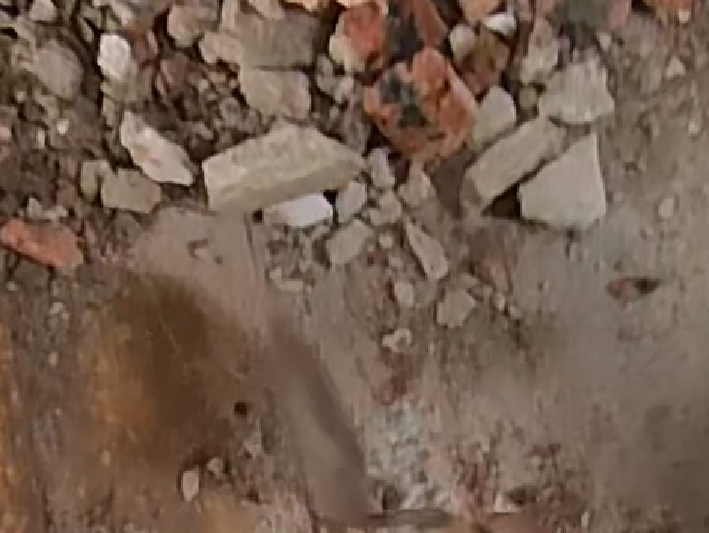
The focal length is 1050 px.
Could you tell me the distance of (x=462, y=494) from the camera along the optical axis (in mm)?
604

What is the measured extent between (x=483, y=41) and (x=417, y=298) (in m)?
0.154

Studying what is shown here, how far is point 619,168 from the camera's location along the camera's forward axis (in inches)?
24.50

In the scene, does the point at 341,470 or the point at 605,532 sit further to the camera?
the point at 605,532

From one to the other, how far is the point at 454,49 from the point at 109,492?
0.331 m

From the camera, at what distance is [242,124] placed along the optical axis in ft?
2.032

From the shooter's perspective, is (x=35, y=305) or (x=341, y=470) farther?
(x=35, y=305)

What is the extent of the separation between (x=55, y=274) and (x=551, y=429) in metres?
0.305

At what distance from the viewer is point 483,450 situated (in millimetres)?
606

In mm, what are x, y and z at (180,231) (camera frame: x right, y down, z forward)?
(-103, -20, 616)

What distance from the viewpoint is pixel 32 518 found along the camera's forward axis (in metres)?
0.604

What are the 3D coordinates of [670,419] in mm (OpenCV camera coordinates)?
(180, 87, 602)

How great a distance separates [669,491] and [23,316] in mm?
388

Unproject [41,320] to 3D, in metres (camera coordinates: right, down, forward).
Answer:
(-0.186, 0.032, 0.614)

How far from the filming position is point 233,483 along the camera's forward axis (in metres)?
0.599

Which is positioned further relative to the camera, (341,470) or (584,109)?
(584,109)

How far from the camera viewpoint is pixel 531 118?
2.035 ft

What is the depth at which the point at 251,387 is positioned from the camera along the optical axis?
602 mm

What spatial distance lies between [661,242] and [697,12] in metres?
0.136

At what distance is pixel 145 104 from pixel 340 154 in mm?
123

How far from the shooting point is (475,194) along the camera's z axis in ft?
2.009
